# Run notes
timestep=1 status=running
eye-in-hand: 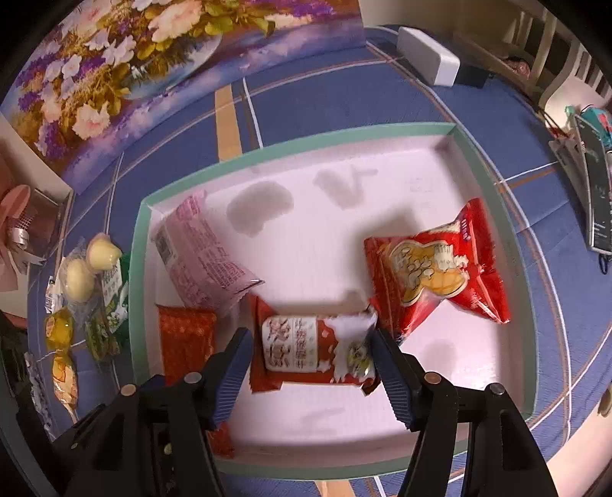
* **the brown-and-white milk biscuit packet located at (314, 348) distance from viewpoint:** 12.2 cm.
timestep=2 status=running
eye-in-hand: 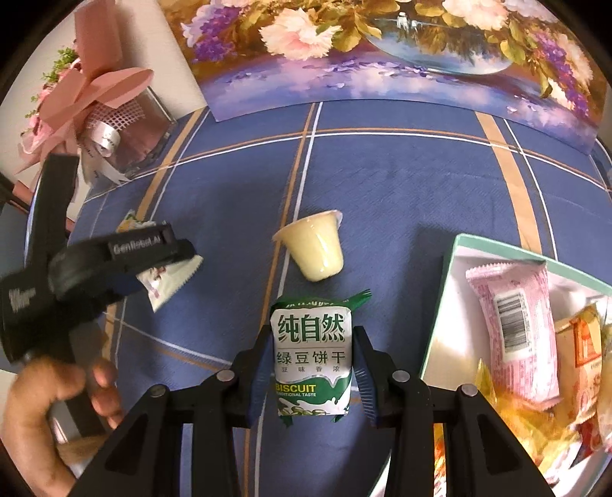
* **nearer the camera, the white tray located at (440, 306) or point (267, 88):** The white tray located at (440, 306).
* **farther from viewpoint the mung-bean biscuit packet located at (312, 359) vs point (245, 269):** Point (245, 269).
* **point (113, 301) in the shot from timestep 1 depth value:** 16.4 cm.
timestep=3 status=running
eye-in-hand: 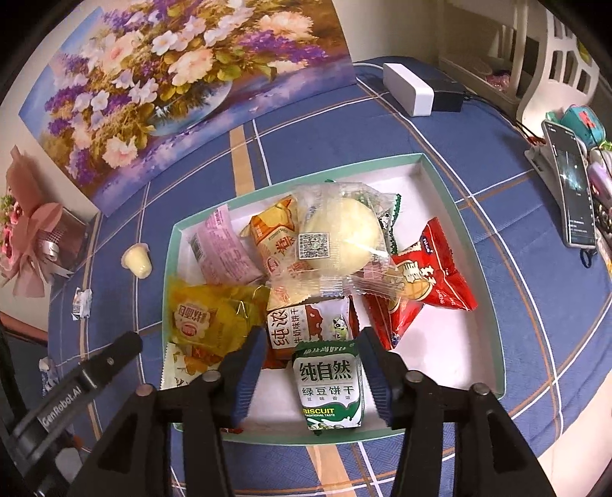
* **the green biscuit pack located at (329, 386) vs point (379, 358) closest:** Point (379, 358).
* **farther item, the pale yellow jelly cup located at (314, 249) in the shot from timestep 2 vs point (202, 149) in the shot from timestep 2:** Point (202, 149) in the shot from timestep 2.
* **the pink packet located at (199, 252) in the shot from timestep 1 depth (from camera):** 13.9 cm.
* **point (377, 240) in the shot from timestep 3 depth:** 13.4 cm.
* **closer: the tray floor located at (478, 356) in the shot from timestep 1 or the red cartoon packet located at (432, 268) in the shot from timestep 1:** The red cartoon packet.
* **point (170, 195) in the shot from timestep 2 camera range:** 24.6 cm.
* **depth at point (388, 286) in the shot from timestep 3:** 13.9 cm.
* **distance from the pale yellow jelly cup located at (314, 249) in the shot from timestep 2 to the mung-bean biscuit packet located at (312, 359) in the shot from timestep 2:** 6.3 cm.
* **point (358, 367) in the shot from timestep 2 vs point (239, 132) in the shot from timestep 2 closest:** Point (358, 367) in the shot from timestep 2.
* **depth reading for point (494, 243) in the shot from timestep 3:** 17.5 cm.
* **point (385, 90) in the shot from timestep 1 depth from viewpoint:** 19.3 cm.
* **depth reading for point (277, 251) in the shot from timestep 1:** 16.7 cm.
